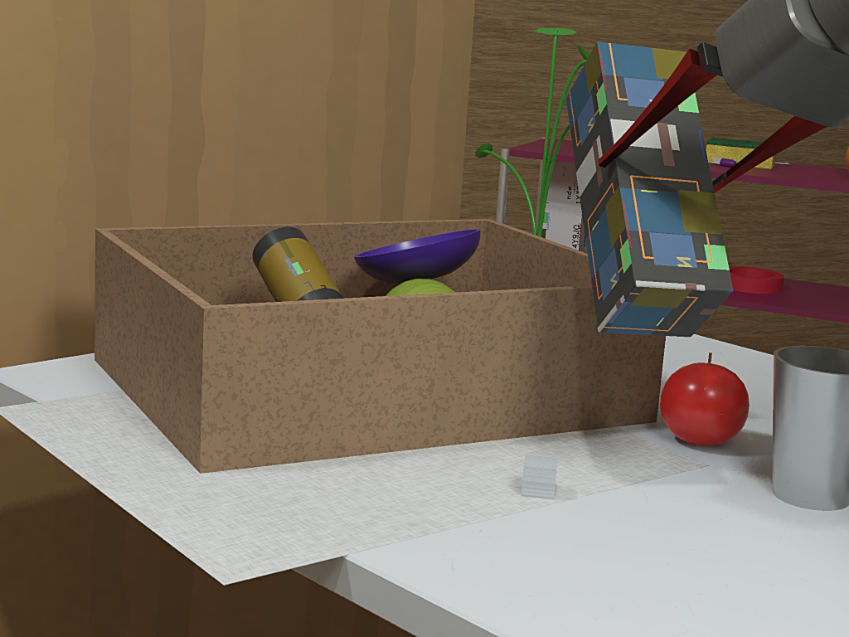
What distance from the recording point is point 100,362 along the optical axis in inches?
46.80

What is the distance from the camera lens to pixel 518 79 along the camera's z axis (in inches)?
154.21

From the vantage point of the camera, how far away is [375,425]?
3.310 feet

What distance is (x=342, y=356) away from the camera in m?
0.981

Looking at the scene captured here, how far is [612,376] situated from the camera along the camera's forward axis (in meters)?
1.101

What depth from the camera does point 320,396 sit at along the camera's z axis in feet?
3.219

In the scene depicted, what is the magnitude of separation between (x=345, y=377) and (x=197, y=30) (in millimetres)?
532

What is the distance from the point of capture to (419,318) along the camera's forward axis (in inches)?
39.52

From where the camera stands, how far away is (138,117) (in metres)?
1.336

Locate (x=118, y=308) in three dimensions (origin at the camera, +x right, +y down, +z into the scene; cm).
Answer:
(-25.6, -0.9, 112.5)

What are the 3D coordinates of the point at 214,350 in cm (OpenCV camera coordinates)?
(-14.6, 2.2, 93.4)

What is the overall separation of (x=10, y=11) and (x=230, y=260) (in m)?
0.300

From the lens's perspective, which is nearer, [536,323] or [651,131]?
[651,131]

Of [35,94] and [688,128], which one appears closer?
[688,128]

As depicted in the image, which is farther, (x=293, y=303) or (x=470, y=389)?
(x=470, y=389)

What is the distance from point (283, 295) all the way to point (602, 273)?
308 mm

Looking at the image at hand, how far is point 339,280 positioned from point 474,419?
295 mm
